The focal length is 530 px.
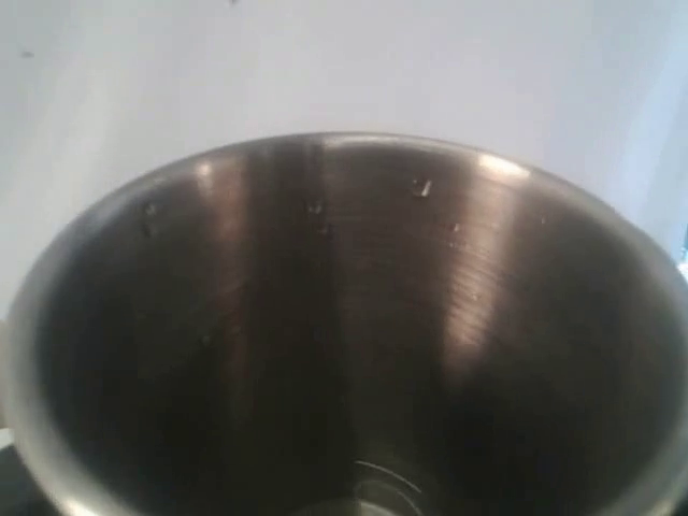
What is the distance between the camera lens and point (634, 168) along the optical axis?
53.4cm

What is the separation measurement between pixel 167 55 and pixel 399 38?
0.563ft

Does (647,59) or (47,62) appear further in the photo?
(647,59)

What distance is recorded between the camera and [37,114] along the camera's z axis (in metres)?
0.328

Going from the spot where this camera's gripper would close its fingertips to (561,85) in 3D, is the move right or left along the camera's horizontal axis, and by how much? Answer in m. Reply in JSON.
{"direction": "right", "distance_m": 0.188}

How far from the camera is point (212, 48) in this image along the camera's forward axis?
1.165 feet

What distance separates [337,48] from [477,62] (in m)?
0.126

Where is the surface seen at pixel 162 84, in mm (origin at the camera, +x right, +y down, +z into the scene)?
(-119, -99, 351)

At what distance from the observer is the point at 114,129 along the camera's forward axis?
0.350 meters

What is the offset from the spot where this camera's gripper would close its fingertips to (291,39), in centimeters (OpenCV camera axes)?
(-3.8, -16.9, 25.4)

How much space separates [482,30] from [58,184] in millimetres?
336

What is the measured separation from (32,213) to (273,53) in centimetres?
19.3

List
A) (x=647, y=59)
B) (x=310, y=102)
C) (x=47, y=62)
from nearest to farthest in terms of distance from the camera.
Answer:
(x=47, y=62), (x=310, y=102), (x=647, y=59)

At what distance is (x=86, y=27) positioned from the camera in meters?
0.321

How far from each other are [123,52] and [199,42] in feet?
0.156

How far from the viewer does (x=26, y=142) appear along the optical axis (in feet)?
1.087

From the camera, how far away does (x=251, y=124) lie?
386mm

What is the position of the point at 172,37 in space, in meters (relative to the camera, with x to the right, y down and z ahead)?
(-0.109, -0.126, 0.342)

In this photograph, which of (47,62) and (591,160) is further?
(591,160)

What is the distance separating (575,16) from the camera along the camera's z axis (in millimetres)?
439

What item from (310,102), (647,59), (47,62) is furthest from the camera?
(647,59)

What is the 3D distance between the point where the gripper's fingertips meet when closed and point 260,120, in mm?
299

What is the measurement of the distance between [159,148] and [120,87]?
46 mm

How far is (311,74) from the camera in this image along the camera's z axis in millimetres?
390

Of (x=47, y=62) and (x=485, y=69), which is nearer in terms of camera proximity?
(x=47, y=62)

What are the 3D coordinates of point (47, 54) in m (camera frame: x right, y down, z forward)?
(-0.175, -0.107, 0.318)
